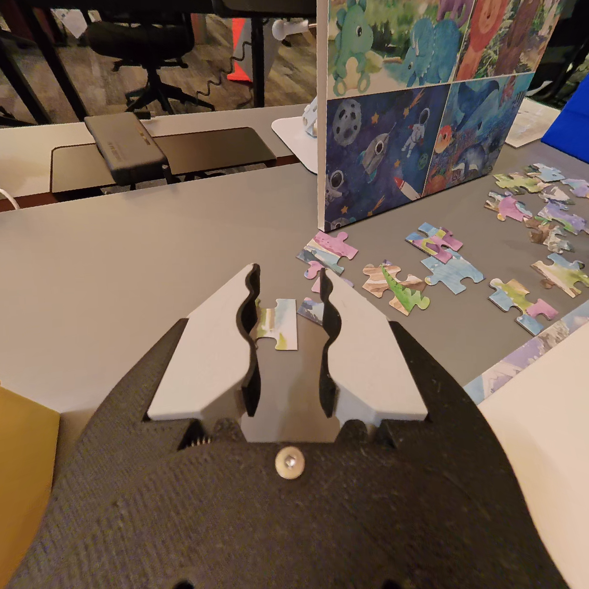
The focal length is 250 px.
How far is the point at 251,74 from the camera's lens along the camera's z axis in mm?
1882

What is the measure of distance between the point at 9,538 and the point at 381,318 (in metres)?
0.17

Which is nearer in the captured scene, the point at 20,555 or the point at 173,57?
the point at 20,555

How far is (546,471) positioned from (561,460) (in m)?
0.01

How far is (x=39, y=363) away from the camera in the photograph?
0.16 meters

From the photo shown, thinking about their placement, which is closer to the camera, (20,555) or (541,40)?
(20,555)

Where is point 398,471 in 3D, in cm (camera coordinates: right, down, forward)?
(2.1, 3.5, 4.9)

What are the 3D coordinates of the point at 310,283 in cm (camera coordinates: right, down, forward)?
(1.5, -1.0, 22.2)

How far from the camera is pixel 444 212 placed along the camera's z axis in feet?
0.99

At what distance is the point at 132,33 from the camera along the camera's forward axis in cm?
129.5

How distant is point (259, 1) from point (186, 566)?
0.26 meters

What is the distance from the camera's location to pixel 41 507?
4.66 inches

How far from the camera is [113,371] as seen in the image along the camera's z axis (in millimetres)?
165

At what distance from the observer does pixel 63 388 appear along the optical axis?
15.6 cm

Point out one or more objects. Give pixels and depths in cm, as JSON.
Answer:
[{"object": "grey table", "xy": [127, 286], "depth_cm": 20.2}]

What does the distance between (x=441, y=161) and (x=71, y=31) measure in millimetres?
3945

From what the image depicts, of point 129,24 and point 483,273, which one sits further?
point 129,24

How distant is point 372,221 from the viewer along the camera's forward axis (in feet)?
0.92
